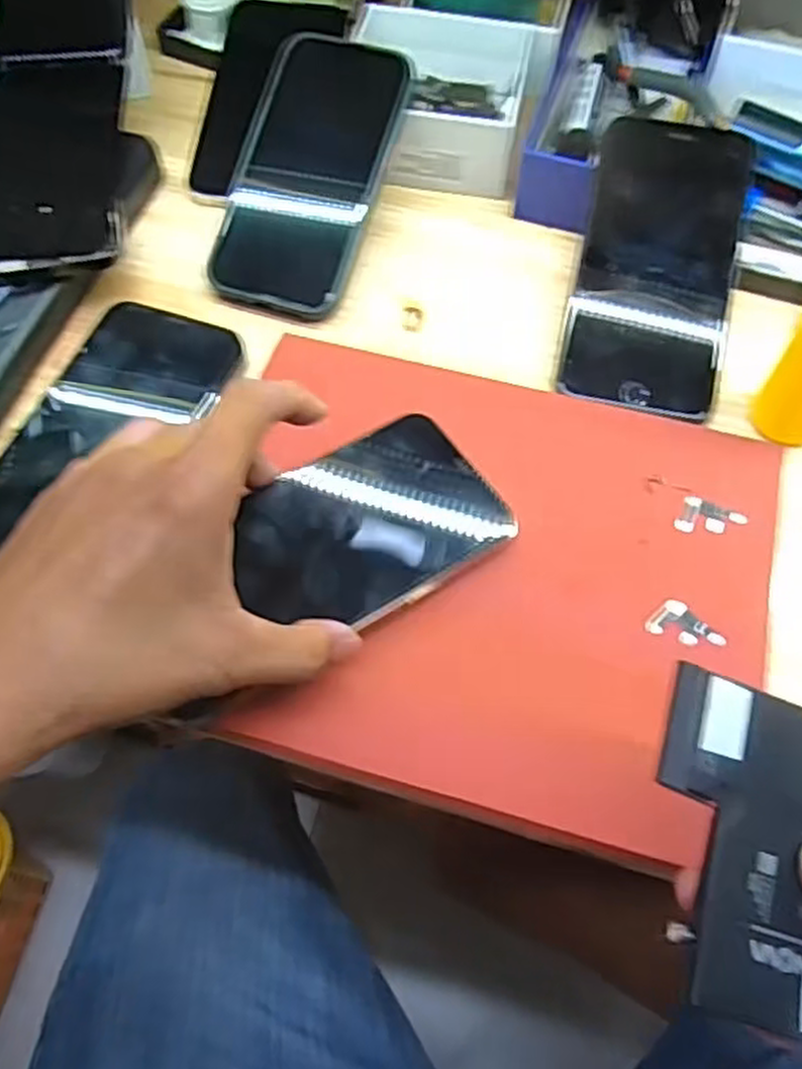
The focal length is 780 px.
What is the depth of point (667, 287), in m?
0.384
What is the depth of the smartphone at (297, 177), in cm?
40.6
